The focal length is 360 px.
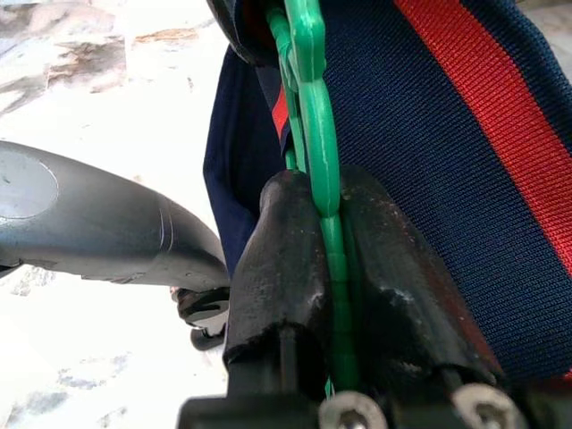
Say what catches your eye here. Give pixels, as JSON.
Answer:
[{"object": "green hanger", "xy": [312, 115]}]

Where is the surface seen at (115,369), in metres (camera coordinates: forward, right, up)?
(0.706, -0.332, -0.311)

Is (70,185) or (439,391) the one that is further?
(70,185)

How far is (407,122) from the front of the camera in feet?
0.337

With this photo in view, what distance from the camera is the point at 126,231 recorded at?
0.284 meters

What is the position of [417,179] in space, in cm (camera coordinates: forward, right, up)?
(10.2, 3.8, 0.9)

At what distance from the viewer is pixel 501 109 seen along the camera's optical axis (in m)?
0.093

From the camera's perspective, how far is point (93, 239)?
26.2cm

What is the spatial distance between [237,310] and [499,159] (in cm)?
7.8

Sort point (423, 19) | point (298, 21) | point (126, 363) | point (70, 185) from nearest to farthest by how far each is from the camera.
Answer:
point (298, 21)
point (423, 19)
point (70, 185)
point (126, 363)

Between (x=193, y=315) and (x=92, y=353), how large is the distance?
444 millimetres

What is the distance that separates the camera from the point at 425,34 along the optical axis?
9.8cm

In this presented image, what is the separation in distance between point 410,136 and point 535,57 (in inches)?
1.33

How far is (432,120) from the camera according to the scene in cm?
10.0

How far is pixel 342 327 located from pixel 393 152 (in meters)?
0.057

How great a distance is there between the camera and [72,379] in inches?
27.68

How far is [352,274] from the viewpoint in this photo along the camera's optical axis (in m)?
0.064

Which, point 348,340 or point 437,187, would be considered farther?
point 437,187
